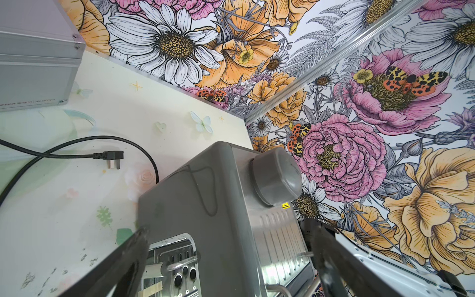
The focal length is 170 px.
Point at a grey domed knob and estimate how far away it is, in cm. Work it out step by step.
Location: (274, 167)
Opposite edges: (254, 185), (299, 168)
Apparent size = sqrt((299 - 254)^2 + (185 - 168)^2) = 48 px
Physical size: about 6.6 cm
Depth = focal length * physical size / apparent size = 170 * 6.6 / 48 = 23.4 cm
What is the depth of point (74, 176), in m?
0.310
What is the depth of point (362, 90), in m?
0.692
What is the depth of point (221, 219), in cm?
20.6
